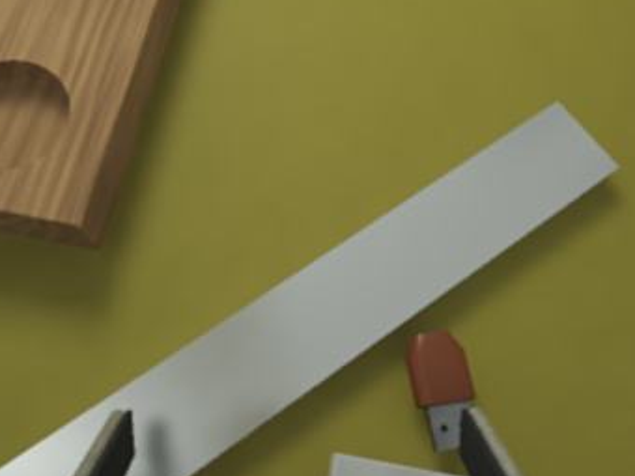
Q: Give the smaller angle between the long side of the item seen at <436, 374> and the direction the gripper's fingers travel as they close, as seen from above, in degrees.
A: 81 deg
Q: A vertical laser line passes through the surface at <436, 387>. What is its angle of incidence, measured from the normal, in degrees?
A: 2 deg
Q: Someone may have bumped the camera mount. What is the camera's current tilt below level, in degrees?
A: 70 deg
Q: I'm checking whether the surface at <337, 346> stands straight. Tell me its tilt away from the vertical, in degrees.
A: 90 deg
